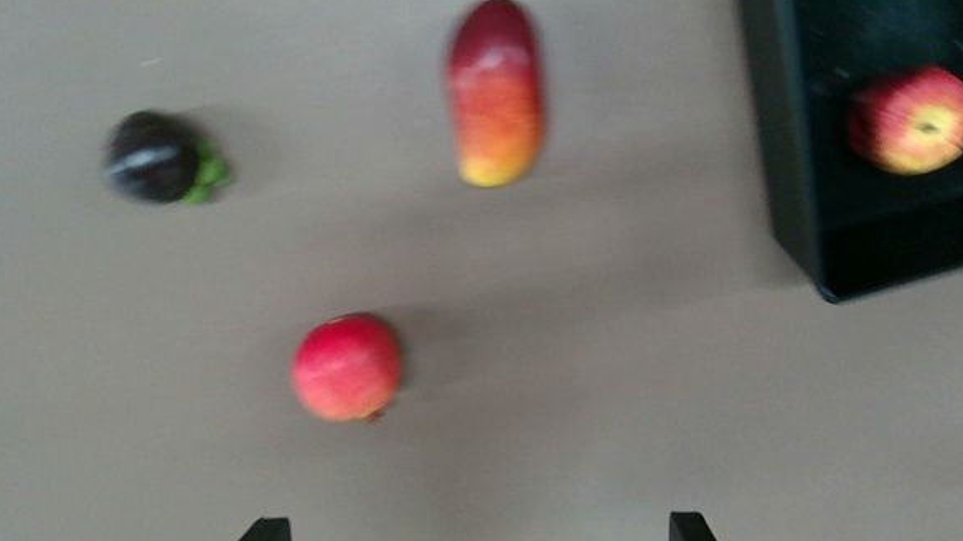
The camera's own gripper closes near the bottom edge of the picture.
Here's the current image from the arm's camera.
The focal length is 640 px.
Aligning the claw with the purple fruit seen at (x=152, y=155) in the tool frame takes 23 cm to the left and 13 cm up.
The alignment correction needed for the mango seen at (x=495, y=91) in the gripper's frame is 1 cm to the left and 16 cm up.
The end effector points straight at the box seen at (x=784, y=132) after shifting 18 cm to the right and 14 cm up.
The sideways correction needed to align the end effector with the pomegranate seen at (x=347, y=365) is 12 cm to the left.
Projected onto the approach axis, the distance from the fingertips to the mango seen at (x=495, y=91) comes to 25 cm.
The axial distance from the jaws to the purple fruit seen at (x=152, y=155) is 26 cm.
